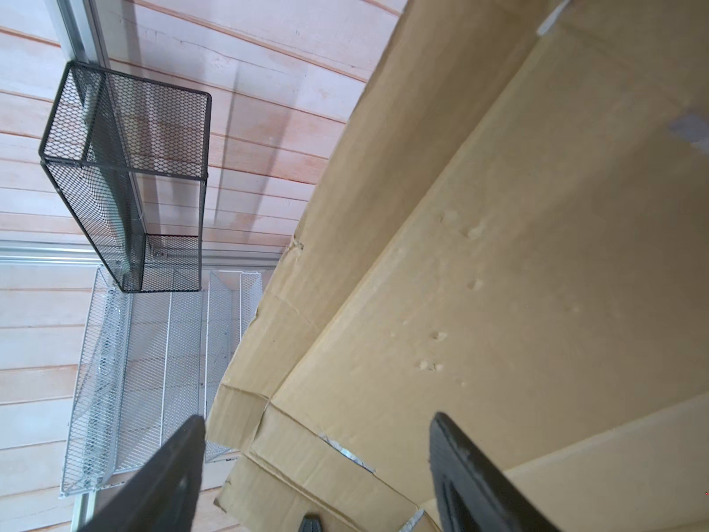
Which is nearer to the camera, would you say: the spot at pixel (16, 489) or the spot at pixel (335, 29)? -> the spot at pixel (335, 29)
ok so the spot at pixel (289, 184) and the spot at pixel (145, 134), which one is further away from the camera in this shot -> the spot at pixel (289, 184)
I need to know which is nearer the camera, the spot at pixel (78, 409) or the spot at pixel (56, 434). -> the spot at pixel (78, 409)
